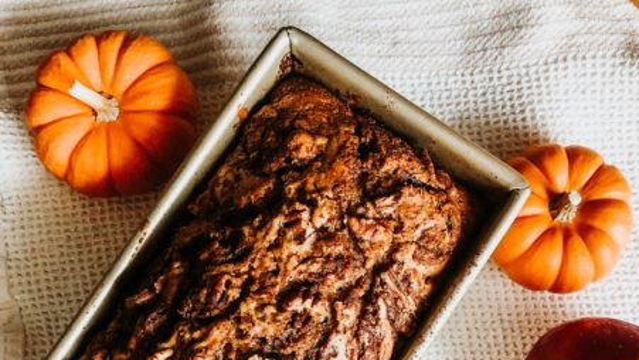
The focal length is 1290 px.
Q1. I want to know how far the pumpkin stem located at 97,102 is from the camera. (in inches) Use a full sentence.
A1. Measured from the camera, the pumpkin stem located at 97,102 is 22.8 inches away.

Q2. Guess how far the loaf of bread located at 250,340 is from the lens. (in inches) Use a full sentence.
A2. The depth of the loaf of bread located at 250,340 is 20.2 inches.

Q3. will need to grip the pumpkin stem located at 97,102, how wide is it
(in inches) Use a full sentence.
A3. Measured across, the pumpkin stem located at 97,102 comes to 0.3 inches.

